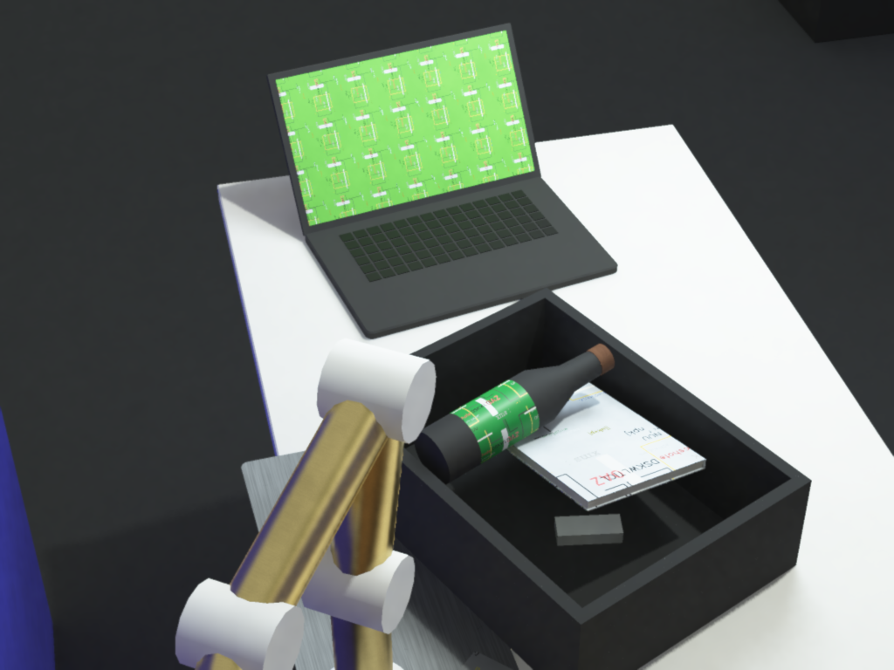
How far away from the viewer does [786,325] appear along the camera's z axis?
1.95 m

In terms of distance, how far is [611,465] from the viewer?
5.272ft

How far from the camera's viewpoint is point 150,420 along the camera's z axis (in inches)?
120.58

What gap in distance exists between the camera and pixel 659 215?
2140 millimetres

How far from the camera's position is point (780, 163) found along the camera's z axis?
12.315 feet

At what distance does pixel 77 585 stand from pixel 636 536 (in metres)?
1.36

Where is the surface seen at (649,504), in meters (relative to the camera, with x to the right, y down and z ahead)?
(0.215, 0.181, 1.706)

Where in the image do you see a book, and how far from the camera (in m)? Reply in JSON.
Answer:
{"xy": [603, 451], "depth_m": 1.631}

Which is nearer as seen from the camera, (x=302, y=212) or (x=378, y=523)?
(x=378, y=523)

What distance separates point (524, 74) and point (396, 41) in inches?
14.84

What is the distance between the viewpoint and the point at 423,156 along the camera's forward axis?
7.005 ft

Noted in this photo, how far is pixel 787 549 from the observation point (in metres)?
1.61

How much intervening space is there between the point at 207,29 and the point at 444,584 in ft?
9.69

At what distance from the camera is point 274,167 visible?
3.76 meters

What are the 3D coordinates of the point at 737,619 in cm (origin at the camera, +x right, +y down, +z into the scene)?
(28.7, 28.2, 158.5)

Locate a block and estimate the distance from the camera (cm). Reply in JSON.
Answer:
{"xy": [588, 529], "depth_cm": 165.8}

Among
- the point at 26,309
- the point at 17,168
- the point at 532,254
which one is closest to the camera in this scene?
the point at 532,254

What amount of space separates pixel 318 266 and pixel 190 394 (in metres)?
1.13

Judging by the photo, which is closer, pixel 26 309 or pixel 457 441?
pixel 457 441
